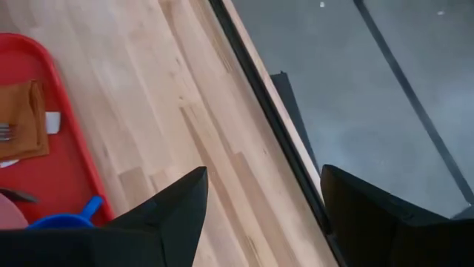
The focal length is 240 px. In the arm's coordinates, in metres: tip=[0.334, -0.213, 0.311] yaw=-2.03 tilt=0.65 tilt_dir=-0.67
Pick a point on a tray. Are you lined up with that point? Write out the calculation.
Tray: pixel (56, 176)
Where the gripper would land if lowered straight down: (217, 194)
Error right in the image ≈ -0.252 m
Error up in the image ≈ 0.023 m
Image right, in the arm's axes = (cos(yaw), sin(yaw)) = (cos(-2.03), sin(-2.03)) = (-0.443, -0.896)
Image up, in the arm's axes = (-sin(yaw), cos(yaw)) = (0.896, -0.443)
Move = error right × image right + error up × image up = -0.252 × (-0.443, -0.896) + 0.023 × (0.896, -0.443) = (0.132, 0.216) m
Goal = tip + move = (0.334, -0.213) + (0.132, 0.216) = (0.466, 0.003) m
Length of the move = √(0.132² + 0.216²) = 0.253 m
Lined up (within 0.02 m)? 0.253 ≥ 0.02, so no
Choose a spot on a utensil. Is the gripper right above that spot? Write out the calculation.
Utensil: pixel (7, 128)
Where the gripper would land if lowered straight down: (217, 194)
Error right in the image ≈ -0.322 m
Error up in the image ≈ 0.092 m
Image right, in the arm's axes = (cos(yaw), sin(yaw)) = (cos(-2.03), sin(-2.03)) = (-0.443, -0.896)
Image up, in the arm's axes = (-sin(yaw), cos(yaw)) = (0.896, -0.443)
Move = error right × image right + error up × image up = -0.322 × (-0.443, -0.896) + 0.092 × (0.896, -0.443) = (0.225, 0.248) m
Goal = tip + move = (0.334, -0.213) + (0.225, 0.248) = (0.559, 0.035) m
Length of the move = √(0.225² + 0.248²) = 0.335 m
Lined up (within 0.02 m)? 0.335 ≥ 0.02, so no
